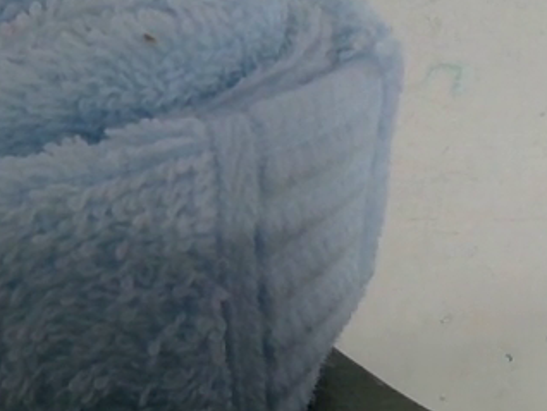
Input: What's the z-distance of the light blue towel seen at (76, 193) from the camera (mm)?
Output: 66 millimeters.
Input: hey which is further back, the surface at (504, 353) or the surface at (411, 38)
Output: The surface at (504, 353).
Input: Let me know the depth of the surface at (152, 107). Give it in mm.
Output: 77 millimeters.
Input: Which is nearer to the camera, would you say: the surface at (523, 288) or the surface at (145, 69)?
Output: The surface at (145, 69).
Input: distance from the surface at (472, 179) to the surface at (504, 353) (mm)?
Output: 82 millimeters.
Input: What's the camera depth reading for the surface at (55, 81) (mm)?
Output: 75 millimeters.
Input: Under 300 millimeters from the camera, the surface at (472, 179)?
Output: Yes.
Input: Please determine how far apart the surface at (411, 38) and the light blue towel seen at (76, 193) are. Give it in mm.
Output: 122 millimeters.
